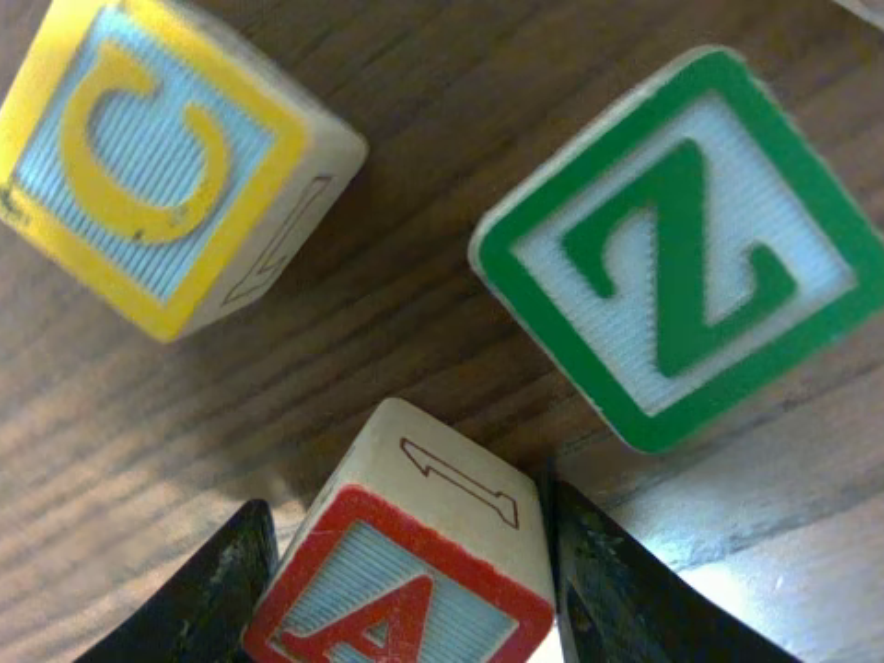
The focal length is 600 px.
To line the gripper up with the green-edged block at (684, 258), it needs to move 2.8 cm right.
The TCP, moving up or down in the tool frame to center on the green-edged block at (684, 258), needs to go 5.4 cm up.
